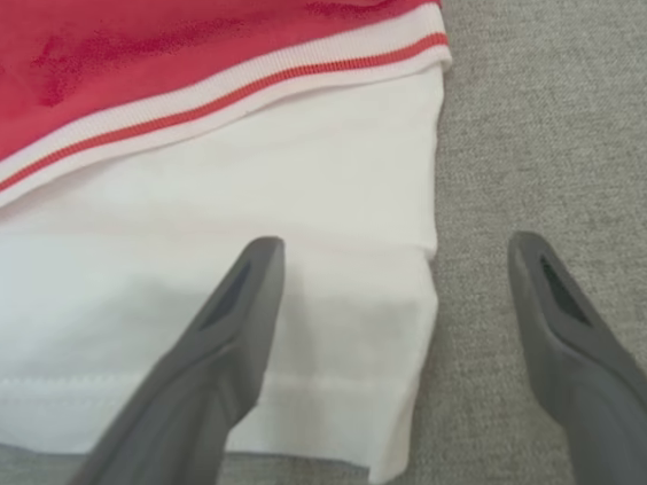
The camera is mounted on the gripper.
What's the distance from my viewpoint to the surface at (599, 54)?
~143 mm.

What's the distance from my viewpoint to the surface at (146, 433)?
~73 mm.

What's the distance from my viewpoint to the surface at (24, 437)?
~130 mm.

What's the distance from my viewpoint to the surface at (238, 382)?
~87 mm.

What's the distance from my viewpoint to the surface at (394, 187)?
~131 mm.

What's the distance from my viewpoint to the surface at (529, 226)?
~120 mm.

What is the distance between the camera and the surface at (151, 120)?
~155 mm.

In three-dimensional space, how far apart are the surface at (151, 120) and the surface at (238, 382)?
~91 mm.

